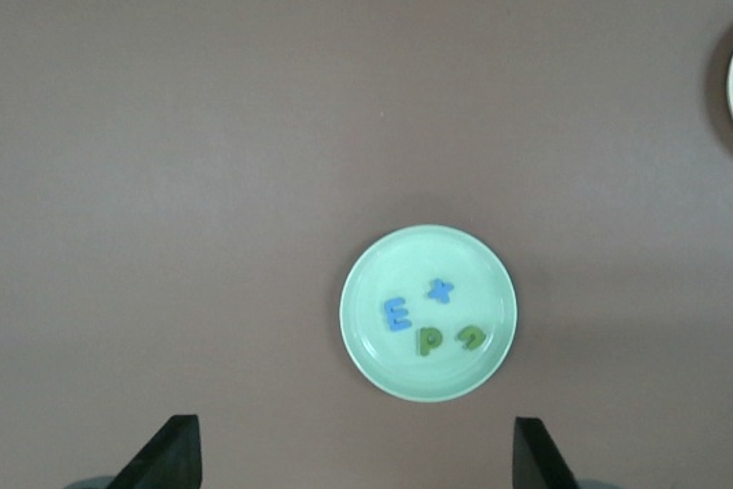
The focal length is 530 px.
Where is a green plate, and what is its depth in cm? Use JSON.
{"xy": [365, 350], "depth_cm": 61.8}
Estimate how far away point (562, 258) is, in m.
0.629
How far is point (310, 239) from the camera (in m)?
0.623
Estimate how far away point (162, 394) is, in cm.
62.8
